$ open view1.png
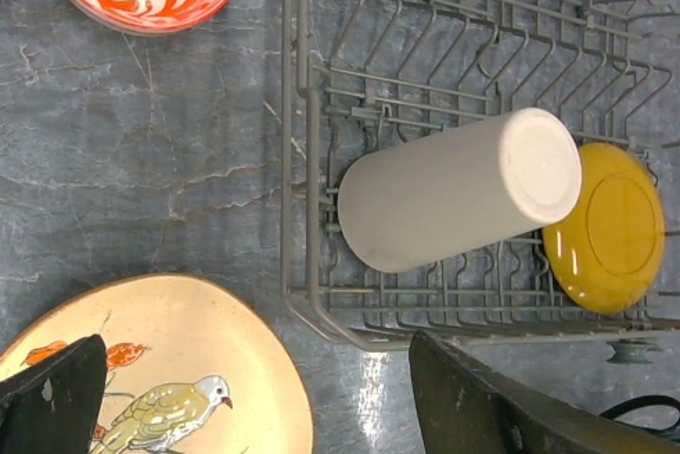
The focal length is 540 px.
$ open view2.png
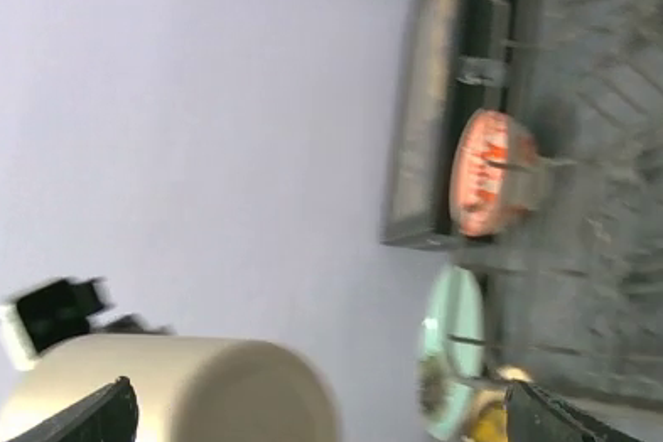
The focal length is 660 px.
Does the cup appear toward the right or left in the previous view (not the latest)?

right

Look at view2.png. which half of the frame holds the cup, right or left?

left

